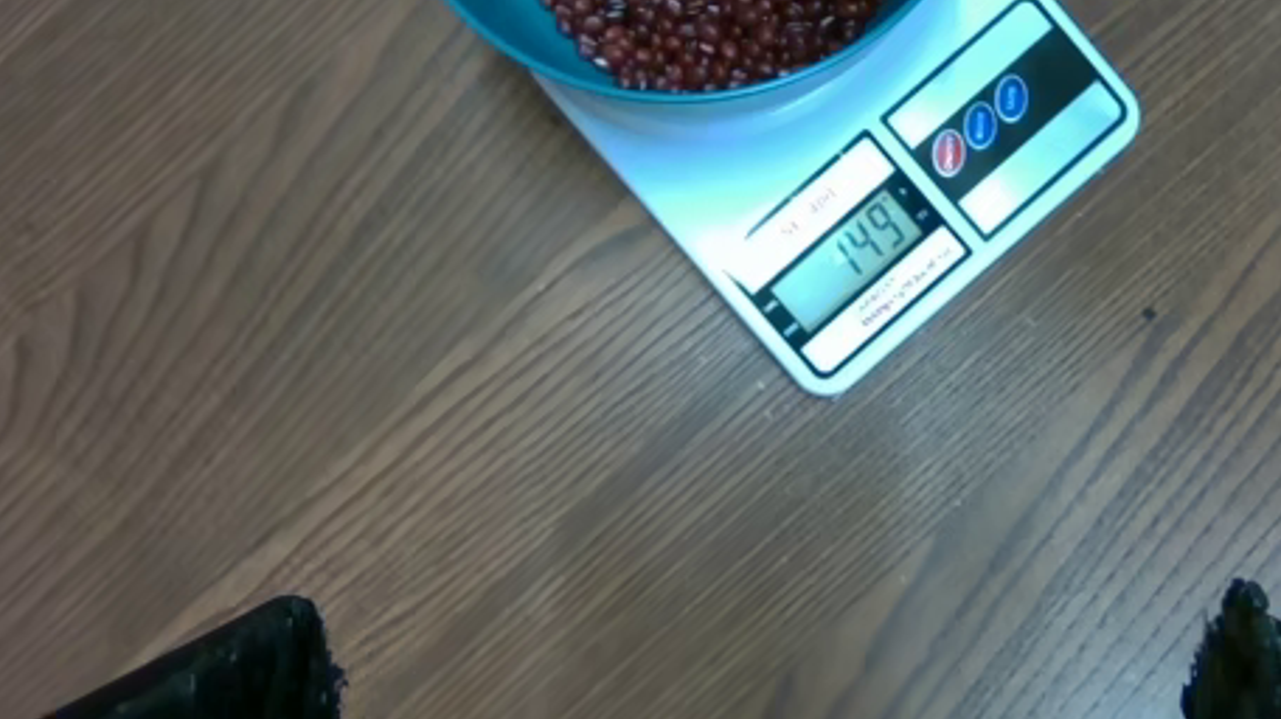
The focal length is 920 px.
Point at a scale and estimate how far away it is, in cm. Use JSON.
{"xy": [841, 189], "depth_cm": 31.2}
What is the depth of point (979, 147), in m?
0.313
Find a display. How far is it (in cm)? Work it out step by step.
Location: (872, 240)
Endpoints: (790, 310), (905, 211)
Size in pixels = √((905 − 790)² + (310 − 211)²) = 152 px
Physical size ≈ 5.2 cm
Depth = focal length × physical size ÷ size in pixels = 920 × 5.2 ÷ 152 = 31.5 cm
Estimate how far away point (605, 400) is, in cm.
33.0
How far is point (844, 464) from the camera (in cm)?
32.4
